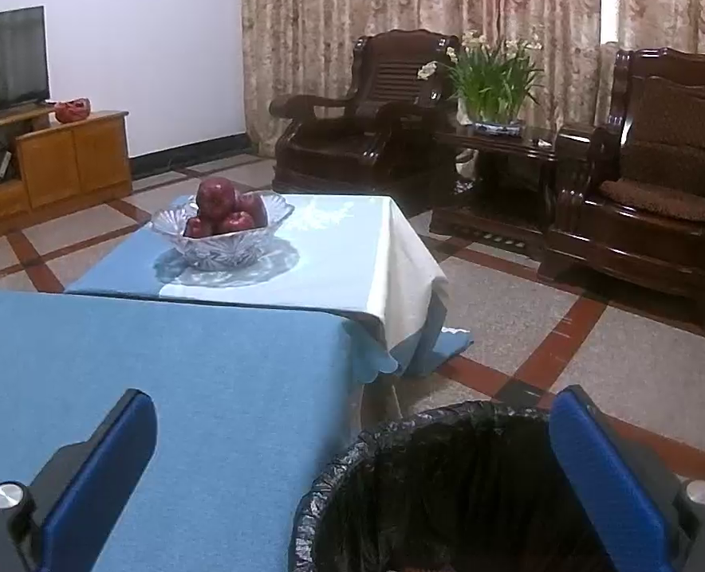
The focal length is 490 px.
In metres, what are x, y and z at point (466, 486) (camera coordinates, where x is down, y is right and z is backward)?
(0.214, 0.120, -0.480)

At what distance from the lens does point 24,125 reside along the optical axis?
103.05 inches

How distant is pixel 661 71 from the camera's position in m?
1.790

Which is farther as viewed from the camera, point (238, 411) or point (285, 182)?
point (285, 182)

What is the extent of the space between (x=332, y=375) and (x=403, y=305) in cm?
58.2

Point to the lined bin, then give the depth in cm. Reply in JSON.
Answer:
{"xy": [353, 474], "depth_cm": 41.5}

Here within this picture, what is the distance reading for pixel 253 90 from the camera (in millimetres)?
3960

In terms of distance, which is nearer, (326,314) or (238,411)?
(238,411)

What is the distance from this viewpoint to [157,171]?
11.885 feet

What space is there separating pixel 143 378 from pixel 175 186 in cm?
302.2

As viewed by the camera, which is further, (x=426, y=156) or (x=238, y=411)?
(x=426, y=156)

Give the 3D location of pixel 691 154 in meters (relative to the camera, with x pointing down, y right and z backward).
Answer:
(-0.551, 1.493, -1.718)

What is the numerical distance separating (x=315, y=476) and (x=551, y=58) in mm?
2489

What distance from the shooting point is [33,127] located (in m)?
2.664

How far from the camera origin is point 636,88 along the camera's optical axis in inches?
74.37

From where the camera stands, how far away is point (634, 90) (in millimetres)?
1899

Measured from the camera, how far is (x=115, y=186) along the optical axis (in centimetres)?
308.0

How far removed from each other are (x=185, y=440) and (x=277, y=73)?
12.299ft
